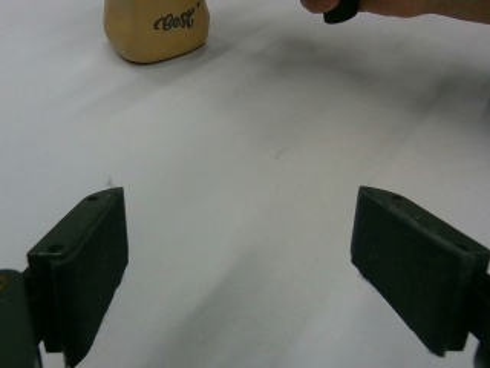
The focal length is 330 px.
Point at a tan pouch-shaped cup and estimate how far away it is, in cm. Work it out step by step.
Pixel: (153, 28)
Opposite edges: (106, 31), (207, 31)
Size in the image = 207 - 106 = 101 px
True size ≈ 7.8 cm
Depth = focal length × true size / size in the image = 330 × 7.8 / 101 = 25.5 cm
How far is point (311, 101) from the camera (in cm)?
23.9
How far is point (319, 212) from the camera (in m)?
0.180
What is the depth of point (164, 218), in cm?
17.4
